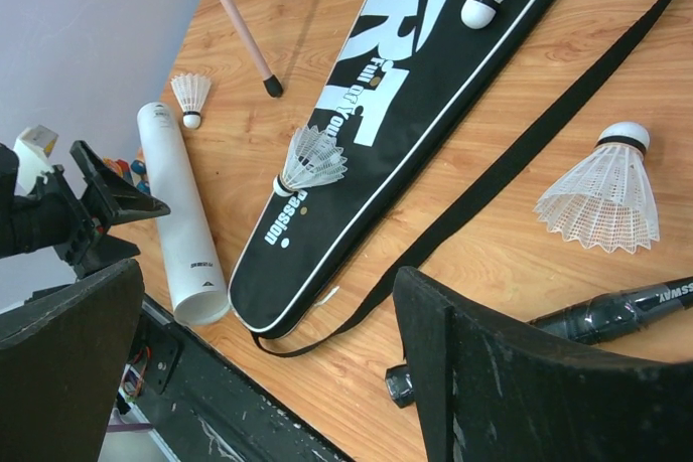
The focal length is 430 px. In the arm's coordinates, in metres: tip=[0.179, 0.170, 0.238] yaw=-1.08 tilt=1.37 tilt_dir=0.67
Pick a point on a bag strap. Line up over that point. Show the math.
Bag strap: pixel (559, 114)
Where the gripper would land: (493, 343)
Offset right in the picture ~ 0.079 m
Offset up in the picture ~ 0.155 m
Picture right, in the arm's axes = (cos(yaw), sin(yaw)) = (cos(-1.08), sin(-1.08)) = (0.471, -0.882)
Picture up, in the arm's axes = (-sin(yaw), cos(yaw)) = (0.882, 0.471)
Move = offset right * picture right + offset up * picture up = 0.079 * (0.471, -0.882) + 0.155 * (0.882, 0.471) = (0.174, 0.003) m
New position = tip + move = (0.179, 0.170) + (0.174, 0.003) = (0.353, 0.173) m
Length of the move = sqrt(0.174**2 + 0.003**2) = 0.174 m
Lined up before the move (within 0.02 m)? 0.174 >= 0.02, so no
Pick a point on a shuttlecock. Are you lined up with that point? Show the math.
Shuttlecock: pixel (594, 207)
Where the gripper would land: (493, 343)
Offset right in the picture ~ 0.084 m
Offset up in the picture ~ 0.063 m
Picture right, in the arm's axes = (cos(yaw), sin(yaw)) = (cos(-1.08), sin(-1.08)) = (0.471, -0.882)
Picture up, in the arm's axes = (-sin(yaw), cos(yaw)) = (0.882, 0.471)
Move = offset right * picture right + offset up * picture up = 0.084 * (0.471, -0.882) + 0.063 * (0.882, 0.471) = (0.095, -0.044) m
New position = tip + move = (0.179, 0.170) + (0.095, -0.044) = (0.274, 0.126) m
Length of the move = sqrt(0.095**2 + (-0.044)**2) = 0.105 m
Lined up (within 0.02 m)? 0.105 >= 0.02, so no
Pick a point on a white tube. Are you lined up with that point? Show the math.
White tube: pixel (194, 273)
Where the gripper would land: (493, 343)
Offset right in the picture ~ -0.283 m
Offset up in the picture ~ 0.098 m
Picture right, in the arm's axes = (cos(yaw), sin(yaw)) = (cos(-1.08), sin(-1.08)) = (0.471, -0.882)
Picture up, in the arm's axes = (-sin(yaw), cos(yaw)) = (0.882, 0.471)
Move = offset right * picture right + offset up * picture up = -0.283 * (0.471, -0.882) + 0.098 * (0.882, 0.471) = (-0.047, 0.296) m
New position = tip + move = (0.179, 0.170) + (-0.047, 0.296) = (0.132, 0.466) m
Length of the move = sqrt((-0.047)**2 + 0.296**2) = 0.300 m
Lined up (within 0.02 m)? 0.300 >= 0.02, so no
